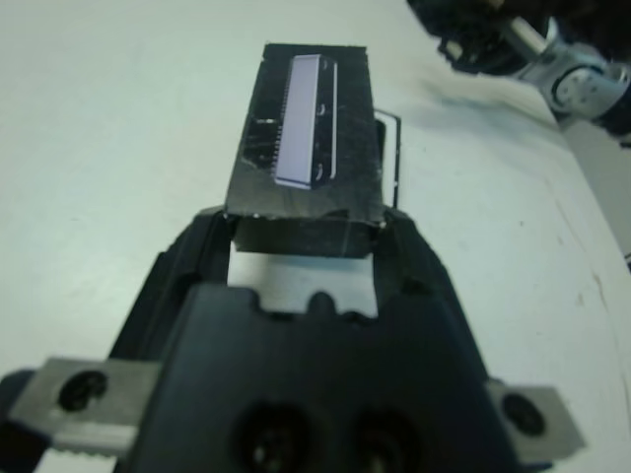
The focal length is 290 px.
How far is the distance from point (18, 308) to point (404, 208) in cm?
22.2

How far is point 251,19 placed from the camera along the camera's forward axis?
317 mm

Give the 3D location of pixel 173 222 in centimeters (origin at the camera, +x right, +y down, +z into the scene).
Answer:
(-7.1, -0.9, 16.6)

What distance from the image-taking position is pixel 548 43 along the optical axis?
236 millimetres

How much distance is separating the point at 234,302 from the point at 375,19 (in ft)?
1.549

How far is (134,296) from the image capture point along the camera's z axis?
13.9 cm

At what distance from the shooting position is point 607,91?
0.250 m

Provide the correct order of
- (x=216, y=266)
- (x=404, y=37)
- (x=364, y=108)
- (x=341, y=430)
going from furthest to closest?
1. (x=404, y=37)
2. (x=364, y=108)
3. (x=216, y=266)
4. (x=341, y=430)

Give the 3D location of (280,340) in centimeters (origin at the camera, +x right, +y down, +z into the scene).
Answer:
(-0.3, 1.8, 5.2)

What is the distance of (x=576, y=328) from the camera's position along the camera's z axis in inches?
7.05

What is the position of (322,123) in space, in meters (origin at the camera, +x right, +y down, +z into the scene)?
(0.011, -0.052, 0.132)

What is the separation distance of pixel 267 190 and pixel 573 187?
31.7cm

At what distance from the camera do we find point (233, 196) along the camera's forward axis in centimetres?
11.0

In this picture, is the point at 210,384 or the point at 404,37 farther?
the point at 404,37

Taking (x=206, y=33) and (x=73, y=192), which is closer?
(x=73, y=192)

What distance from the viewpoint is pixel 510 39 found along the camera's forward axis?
239 mm

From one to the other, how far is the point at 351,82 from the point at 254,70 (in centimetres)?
15.3

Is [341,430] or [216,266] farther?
[216,266]

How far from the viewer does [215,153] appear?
7.97 inches

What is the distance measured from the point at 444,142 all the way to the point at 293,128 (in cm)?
19.6

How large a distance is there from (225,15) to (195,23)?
0.040m

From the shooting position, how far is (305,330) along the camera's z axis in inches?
2.11

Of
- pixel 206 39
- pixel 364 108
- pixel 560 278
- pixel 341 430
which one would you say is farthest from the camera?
pixel 206 39
